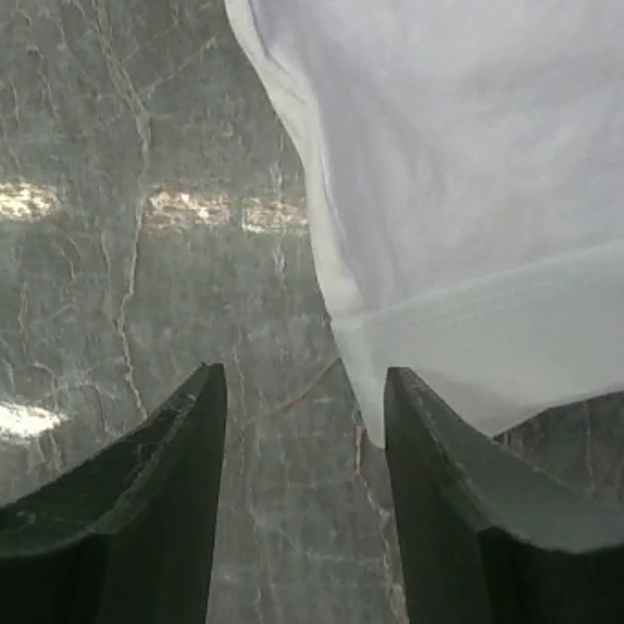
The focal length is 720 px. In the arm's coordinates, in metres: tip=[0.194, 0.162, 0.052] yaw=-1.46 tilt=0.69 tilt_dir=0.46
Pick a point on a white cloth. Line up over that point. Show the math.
White cloth: pixel (584, 87)
Going straight down, the gripper lands at: (350, 335)
Gap right in the image ≈ 0.052 m
Gap up in the image ≈ 0.062 m
Image right, in the arm's axes = (cos(yaw), sin(yaw)) = (cos(-1.46), sin(-1.46)) = (0.111, -0.994)
Image up, in the arm's axes = (-sin(yaw), cos(yaw)) = (0.994, 0.111)
Move = gap right × image right + gap up × image up = 0.052 × (0.111, -0.994) + 0.062 × (0.994, 0.111) = (0.067, -0.045) m
New position = tip + move = (0.194, 0.162) + (0.067, -0.045) = (0.261, 0.117) m
Length of the move = √(0.067² + (-0.045)²) = 0.081 m
Lined up before the move (within 0.02 m)? 0.081 ≥ 0.02, so no
